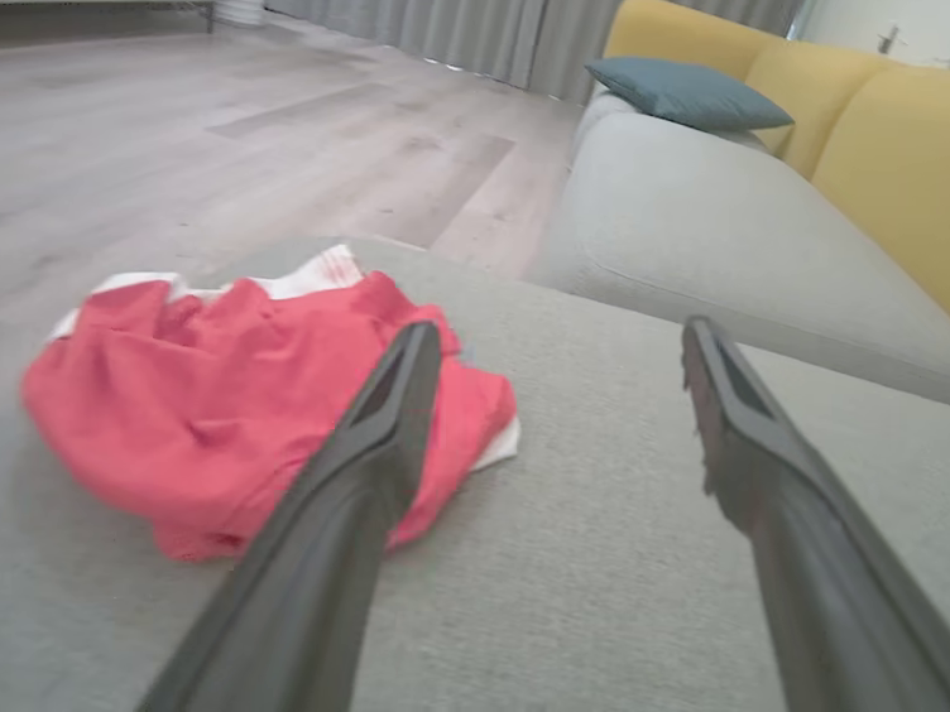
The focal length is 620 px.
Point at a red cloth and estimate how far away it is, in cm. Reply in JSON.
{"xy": [188, 394], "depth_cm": 24.6}
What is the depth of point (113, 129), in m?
1.479
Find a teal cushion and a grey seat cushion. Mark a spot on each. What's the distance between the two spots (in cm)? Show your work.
Teal cushion: at (677, 91), depth ≈ 170.4 cm
Grey seat cushion: at (694, 230), depth ≈ 79.1 cm
Offset in the image plane ≈ 49.1 cm
Depth offset = 170.4 - 79.1 = 91.3 cm
Straight-line distance = √(offset in the image plane² + depth offset²) = √(49.1² + 91.3²) = 103.7 cm
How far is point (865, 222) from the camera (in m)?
1.261
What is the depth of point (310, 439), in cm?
23.1
